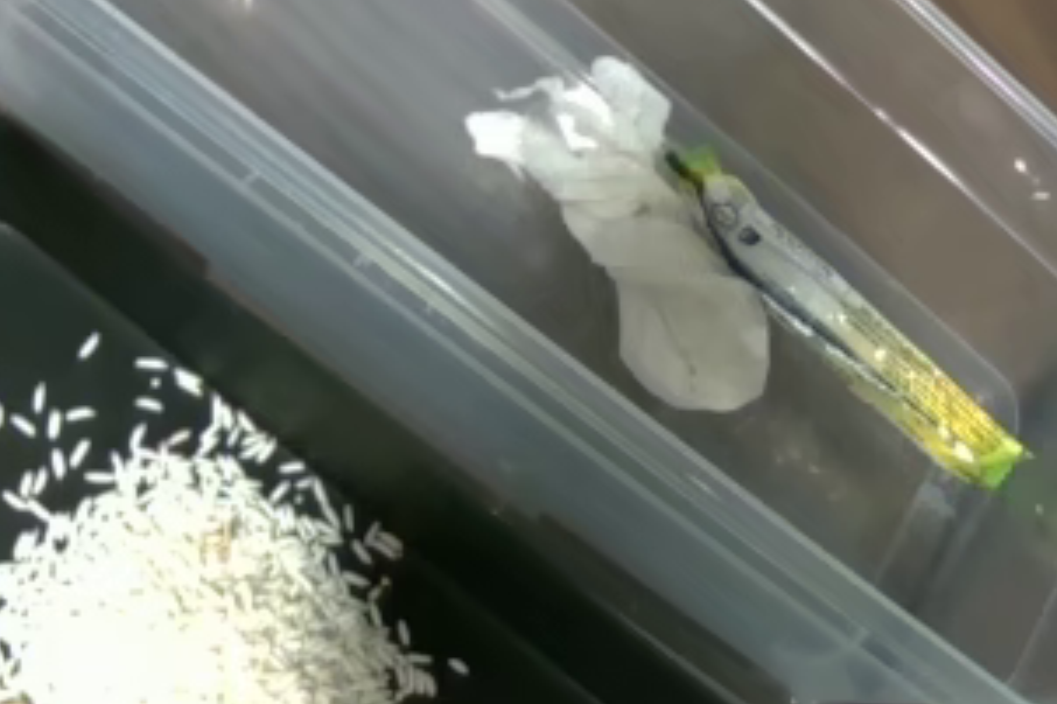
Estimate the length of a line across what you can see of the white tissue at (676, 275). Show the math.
Real span ≈ 10.5 cm
Edges: (540, 81), (759, 393)
Span in the image = √((759 - 540)² + (393 - 81)²) = 381 px
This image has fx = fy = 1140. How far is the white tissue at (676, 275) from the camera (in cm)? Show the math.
Distance = focal length · real span / span in the image = 1140 · 10.5 / 381 = 31.4 cm
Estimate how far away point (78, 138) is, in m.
0.24
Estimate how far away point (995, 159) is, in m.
0.29
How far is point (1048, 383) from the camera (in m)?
0.34
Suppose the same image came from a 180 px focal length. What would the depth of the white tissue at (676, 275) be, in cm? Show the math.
Distance = focal length · real span / span in the image = 180 · 10.5 / 381 = 5.0 cm
